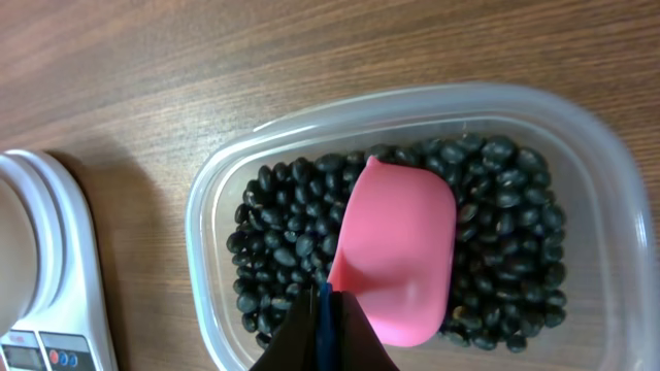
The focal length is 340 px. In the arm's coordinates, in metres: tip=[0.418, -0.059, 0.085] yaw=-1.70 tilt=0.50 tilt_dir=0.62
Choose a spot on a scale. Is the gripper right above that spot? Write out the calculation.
Scale: at (58, 340)
Going straight down, the gripper lands at: (351, 278)
Error right in the image ≈ -0.280 m
Error up in the image ≈ -0.114 m
Image right, in the arm's axes = (cos(yaw), sin(yaw)) = (cos(-1.70), sin(-1.70)) = (-0.129, -0.992)
Image up, in the arm's axes = (-sin(yaw), cos(yaw)) = (0.992, -0.129)
Move = error right × image right + error up × image up = -0.280 × (-0.129, -0.992) + (-0.114) × (0.992, -0.129) = (-0.077, 0.292) m
Target = tip + move = (0.418, -0.059) + (-0.077, 0.292) = (0.341, 0.233) m
Distance to move = √((-0.077)² + 0.292²) = 0.302 m
Lined up (within 0.02 m)? 0.302 ≥ 0.02, so no
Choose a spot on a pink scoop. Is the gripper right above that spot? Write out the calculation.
Pink scoop: at (395, 250)
Going straight down, the gripper lands at: (351, 278)
Error right in the image ≈ 0.014 m
Error up in the image ≈ 0.009 m
Image right, in the arm's axes = (cos(yaw), sin(yaw)) = (cos(-1.70), sin(-1.70)) = (-0.129, -0.992)
Image up, in the arm's axes = (-sin(yaw), cos(yaw)) = (0.992, -0.129)
Move = error right × image right + error up × image up = 0.014 × (-0.129, -0.992) + 0.009 × (0.992, -0.129) = (0.007, -0.015) m
Target = tip + move = (0.418, -0.059) + (0.007, -0.015) = (0.425, -0.074) m
Distance to move = √(0.007² + (-0.015)²) = 0.017 m
Lined up (within 0.02 m)? 0.017 < 0.02, so yes
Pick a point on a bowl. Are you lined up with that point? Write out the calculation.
Bowl: at (603, 340)
Going straight down, the gripper lands at: (351, 278)
Error right in the image ≈ 0.100 m
Error up in the image ≈ -0.040 m
Image right, in the arm's axes = (cos(yaw), sin(yaw)) = (cos(-1.70), sin(-1.70)) = (-0.129, -0.992)
Image up, in the arm's axes = (-sin(yaw), cos(yaw)) = (0.992, -0.129)
Move = error right × image right + error up × image up = 0.100 × (-0.129, -0.992) + (-0.040) × (0.992, -0.129) = (-0.053, -0.094) m
Target = tip + move = (0.418, -0.059) + (-0.053, -0.094) = (0.365, -0.153) m
Distance to move = √((-0.053)² + (-0.094)²) = 0.108 m
Lined up (within 0.02 m)? 0.108 ≥ 0.02, so no
